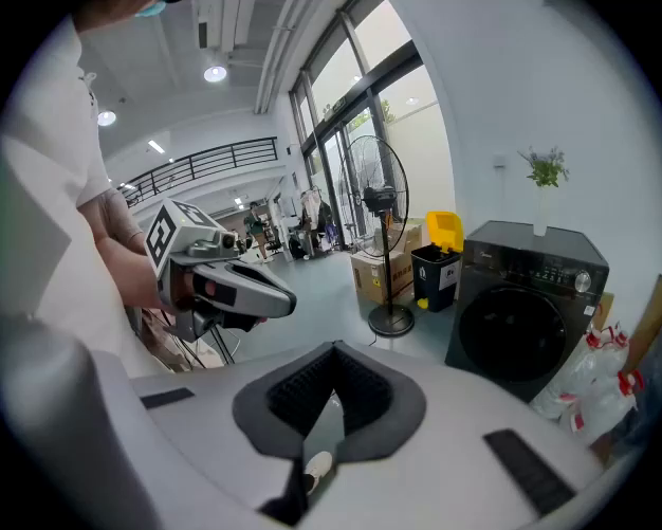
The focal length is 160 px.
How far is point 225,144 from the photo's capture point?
3173 millimetres

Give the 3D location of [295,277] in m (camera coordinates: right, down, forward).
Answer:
(-0.608, 0.218, 2.687)

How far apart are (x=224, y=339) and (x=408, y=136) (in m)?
3.127

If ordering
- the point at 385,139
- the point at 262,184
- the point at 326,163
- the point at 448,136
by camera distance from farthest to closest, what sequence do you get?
the point at 262,184 → the point at 326,163 → the point at 385,139 → the point at 448,136

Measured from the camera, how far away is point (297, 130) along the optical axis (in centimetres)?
341.3

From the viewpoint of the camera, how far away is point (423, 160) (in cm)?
145.6

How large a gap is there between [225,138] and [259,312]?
5309 mm

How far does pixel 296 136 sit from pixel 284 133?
0.337m

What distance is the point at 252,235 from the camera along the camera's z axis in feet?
12.763

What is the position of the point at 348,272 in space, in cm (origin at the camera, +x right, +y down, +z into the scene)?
(27.5, 11.7, 249.0)

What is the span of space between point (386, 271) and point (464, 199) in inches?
35.02

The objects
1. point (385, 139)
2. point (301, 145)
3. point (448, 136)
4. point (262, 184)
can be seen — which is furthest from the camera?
point (262, 184)

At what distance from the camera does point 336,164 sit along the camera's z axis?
9.475 feet

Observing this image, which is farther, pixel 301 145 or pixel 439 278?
pixel 301 145

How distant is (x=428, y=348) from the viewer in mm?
995

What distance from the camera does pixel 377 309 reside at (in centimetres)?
151.4

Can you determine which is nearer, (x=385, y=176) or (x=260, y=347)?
(x=260, y=347)

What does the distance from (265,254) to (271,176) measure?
2.239 m

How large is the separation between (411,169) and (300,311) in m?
2.153

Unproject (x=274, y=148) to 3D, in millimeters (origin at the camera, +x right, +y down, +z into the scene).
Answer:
(-1615, -3317, 3804)

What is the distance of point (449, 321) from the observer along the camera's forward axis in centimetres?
117.4

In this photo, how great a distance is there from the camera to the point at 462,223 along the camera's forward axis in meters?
1.088
